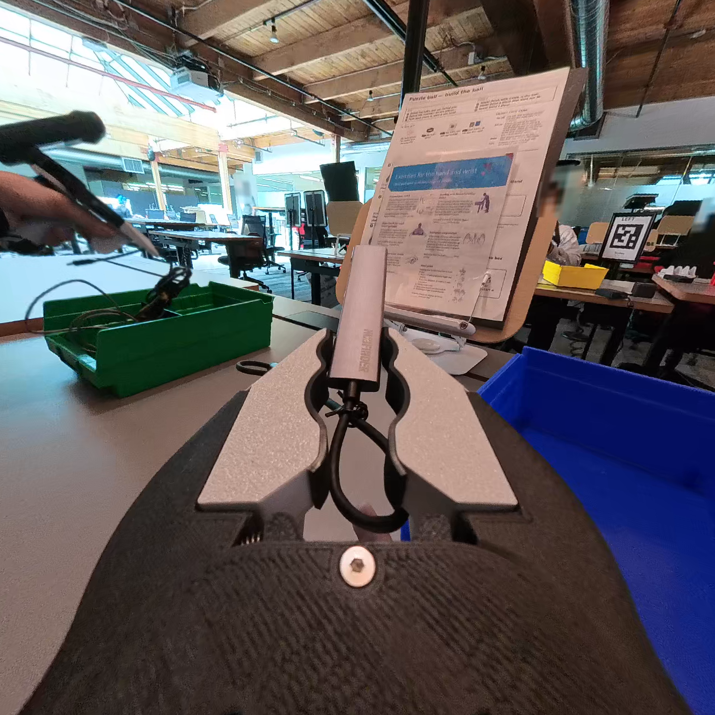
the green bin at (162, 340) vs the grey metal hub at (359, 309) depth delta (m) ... 0.276
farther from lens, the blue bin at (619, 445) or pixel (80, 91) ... pixel (80, 91)
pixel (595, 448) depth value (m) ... 0.360
